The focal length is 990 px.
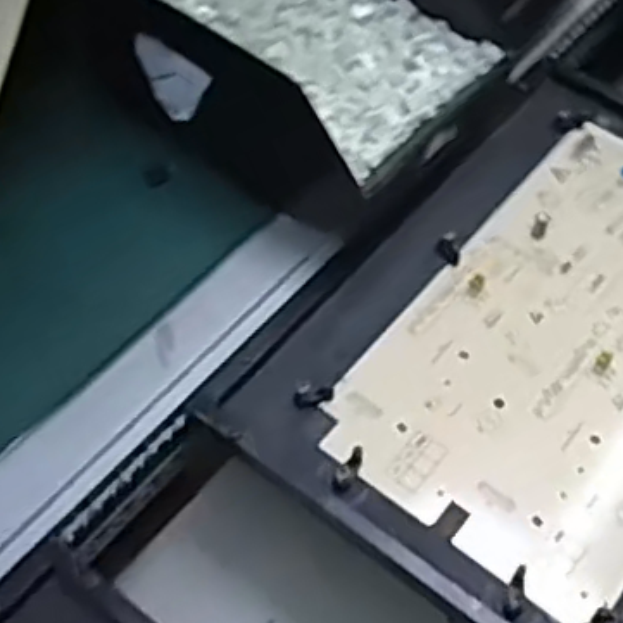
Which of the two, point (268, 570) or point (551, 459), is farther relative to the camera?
point (268, 570)

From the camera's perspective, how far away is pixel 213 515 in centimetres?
58.3

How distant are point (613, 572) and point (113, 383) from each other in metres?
0.264

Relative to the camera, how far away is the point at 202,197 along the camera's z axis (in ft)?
1.915

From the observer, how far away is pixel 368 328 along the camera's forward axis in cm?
53.8

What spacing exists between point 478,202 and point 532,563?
0.713 ft

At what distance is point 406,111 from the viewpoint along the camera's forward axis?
1.810 feet

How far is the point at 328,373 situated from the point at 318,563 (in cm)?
12.8

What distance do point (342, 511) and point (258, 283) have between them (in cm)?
13.7

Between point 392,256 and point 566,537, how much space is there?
18.1 centimetres

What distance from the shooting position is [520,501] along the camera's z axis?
481mm

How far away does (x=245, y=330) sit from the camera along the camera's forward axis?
52.7 cm

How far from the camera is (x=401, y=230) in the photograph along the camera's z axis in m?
0.564

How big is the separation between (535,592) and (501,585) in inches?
0.64

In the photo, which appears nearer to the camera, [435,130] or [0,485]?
[0,485]

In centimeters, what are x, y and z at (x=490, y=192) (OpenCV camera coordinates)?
(10.7, -7.1, 58.6)

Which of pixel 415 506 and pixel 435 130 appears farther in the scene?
pixel 435 130

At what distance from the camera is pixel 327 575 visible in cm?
57.7

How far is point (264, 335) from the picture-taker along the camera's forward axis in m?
0.525

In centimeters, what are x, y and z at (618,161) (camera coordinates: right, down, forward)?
(19.1, -9.3, 60.4)

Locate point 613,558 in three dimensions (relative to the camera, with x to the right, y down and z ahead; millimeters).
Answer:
(143, 117, 464)
